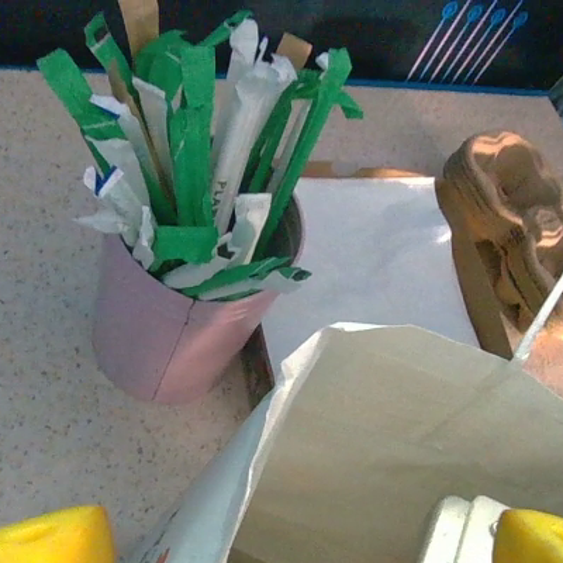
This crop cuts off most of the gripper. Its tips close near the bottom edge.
**Question:** From the jaws, how far left or right is the paper bag near [380, 422]?
**Answer:** Right 0.030 meters.

**Question:** How far away does the pink cup near [163, 345] sit from the point where this was shot?
**Answer:** Around 0.303 meters.

**Question:** How much lateral travel brings the tool tip in line with the pink cup near [163, 345]?
**Answer:** Left 0.077 meters.

**Question:** find the forward offset of the paper bag near [380, 422] from the fingertips along the gripper's axis
**Answer:** Around 0.104 meters.

